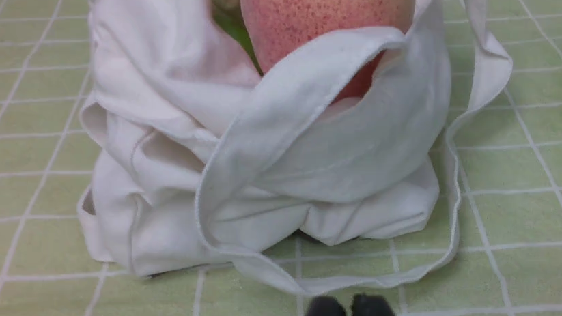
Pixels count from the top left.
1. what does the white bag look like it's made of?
It looks like soft fabric, probably cotton or something similar.
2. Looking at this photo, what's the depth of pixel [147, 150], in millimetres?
about 249 millimetres
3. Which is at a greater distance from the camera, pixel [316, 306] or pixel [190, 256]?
pixel [190, 256]
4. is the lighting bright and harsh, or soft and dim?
soft and fairly dim
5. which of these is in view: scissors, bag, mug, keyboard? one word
bag
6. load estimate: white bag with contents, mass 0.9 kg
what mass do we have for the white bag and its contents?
0.9 kg
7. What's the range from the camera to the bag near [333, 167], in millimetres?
about 245 millimetres
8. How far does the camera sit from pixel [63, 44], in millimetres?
about 484 millimetres
